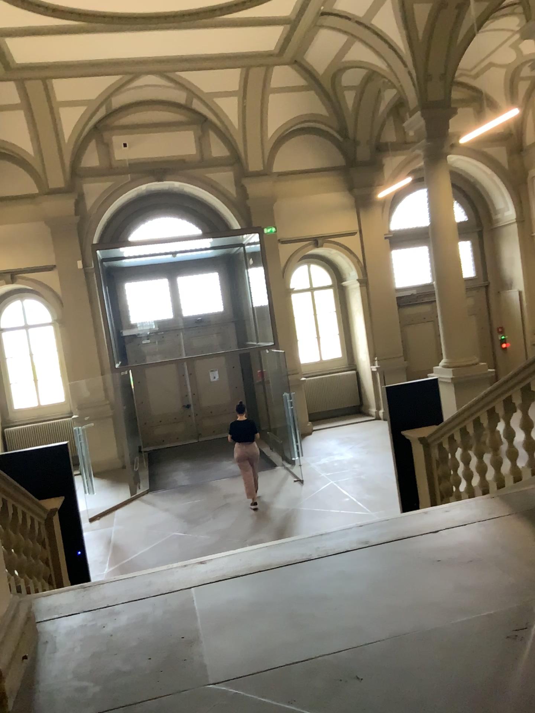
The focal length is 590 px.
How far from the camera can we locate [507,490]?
14.1 ft

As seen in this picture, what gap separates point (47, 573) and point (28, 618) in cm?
128

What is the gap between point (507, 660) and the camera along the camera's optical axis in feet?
7.96

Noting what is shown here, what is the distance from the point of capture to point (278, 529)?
4.74m

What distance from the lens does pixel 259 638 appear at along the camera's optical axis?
2844mm

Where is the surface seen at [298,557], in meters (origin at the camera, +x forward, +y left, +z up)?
(3.72, -0.19, -1.27)

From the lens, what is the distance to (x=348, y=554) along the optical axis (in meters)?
3.69

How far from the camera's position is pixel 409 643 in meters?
2.63

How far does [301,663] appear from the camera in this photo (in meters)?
2.60

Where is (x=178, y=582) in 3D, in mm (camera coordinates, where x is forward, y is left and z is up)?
(3594, 546, -1378)

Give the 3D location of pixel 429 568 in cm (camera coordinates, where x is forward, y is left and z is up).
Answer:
(333, -90, -120)

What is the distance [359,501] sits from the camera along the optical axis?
497cm

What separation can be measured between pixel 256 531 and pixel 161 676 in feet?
7.07

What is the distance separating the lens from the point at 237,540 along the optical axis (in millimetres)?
4727
